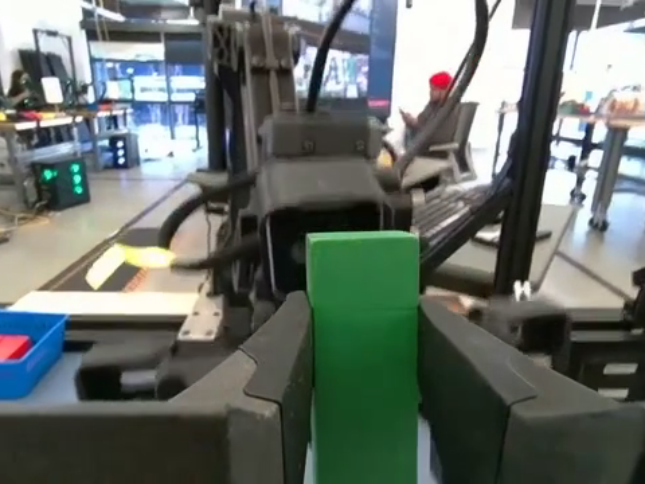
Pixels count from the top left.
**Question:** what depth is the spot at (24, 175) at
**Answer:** About 409 cm.

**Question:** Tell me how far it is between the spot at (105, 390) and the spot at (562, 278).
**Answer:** Straight line: 301 cm.

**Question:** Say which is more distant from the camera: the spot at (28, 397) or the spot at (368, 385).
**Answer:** the spot at (28, 397)

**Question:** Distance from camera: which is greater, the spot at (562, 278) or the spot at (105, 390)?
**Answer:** The spot at (562, 278) is farther.

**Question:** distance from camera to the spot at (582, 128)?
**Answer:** Close to 409 cm.

